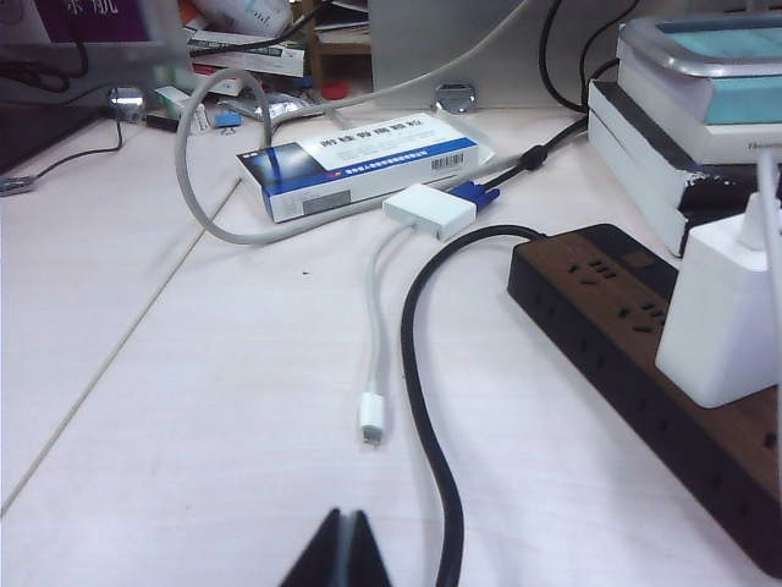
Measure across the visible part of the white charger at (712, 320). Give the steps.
Physical size ≈ 7.3 cm
Opposite edges: (701, 225), (722, 404)
Size in the image = sqrt((722 - 701)^2 + (404 - 225)^2) = 180 px
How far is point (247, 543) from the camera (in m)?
0.220
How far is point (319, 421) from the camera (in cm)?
26.7
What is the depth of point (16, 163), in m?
0.528
